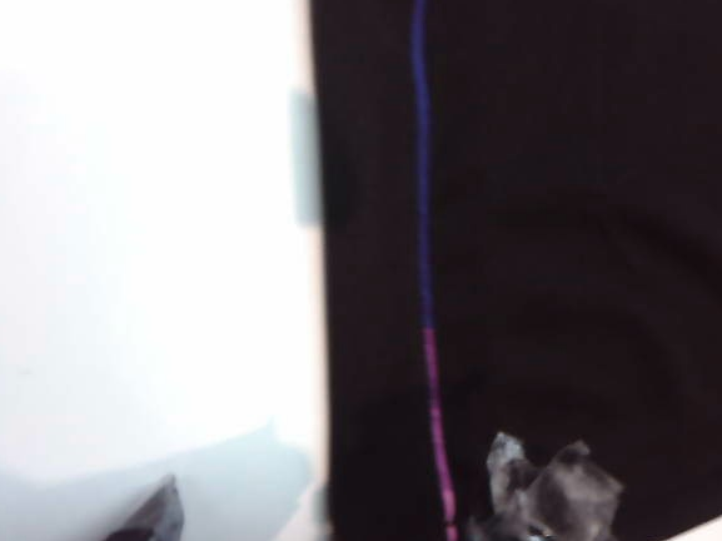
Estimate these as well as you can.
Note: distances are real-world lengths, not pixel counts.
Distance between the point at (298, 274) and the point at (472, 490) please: 2.9 in
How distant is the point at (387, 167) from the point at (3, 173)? 2.9 in
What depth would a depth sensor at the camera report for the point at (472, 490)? 5.7 in
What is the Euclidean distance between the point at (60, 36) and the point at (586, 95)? 5.0 in
